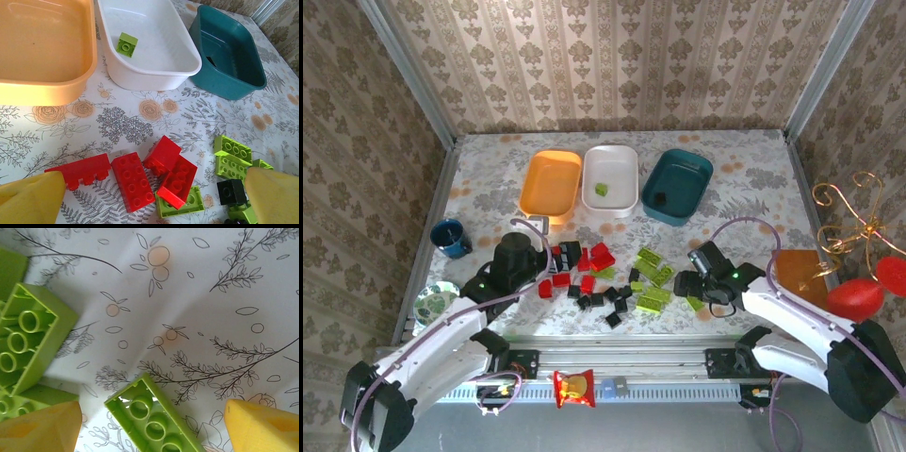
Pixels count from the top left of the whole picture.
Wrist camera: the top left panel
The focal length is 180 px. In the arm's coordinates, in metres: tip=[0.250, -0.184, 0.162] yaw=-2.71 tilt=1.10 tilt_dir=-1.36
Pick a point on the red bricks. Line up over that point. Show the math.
Red bricks: at (133, 180)
Going straight down, the gripper lands at: (103, 210)
Offset right in the image ≈ 0.026 m
Offset up in the image ≈ 0.031 m
Image right, in the arm's axes = (cos(yaw), sin(yaw)) = (cos(-2.71), sin(-2.71)) = (-0.908, -0.418)
Image up, in the arm's axes = (-sin(yaw), cos(yaw)) = (0.418, -0.908)
Move = offset right × image right + offset up × image up = 0.026 × (-0.908, -0.418) + 0.031 × (0.418, -0.908) = (-0.011, -0.039) m
Goal = tip + move = (0.250, -0.184) + (-0.011, -0.039) = (0.239, -0.223) m
Distance to move = √((-0.011)² + (-0.039)²) = 0.041 m
Already lined up (within 0.02 m)? 0.041 ≥ 0.02, so no
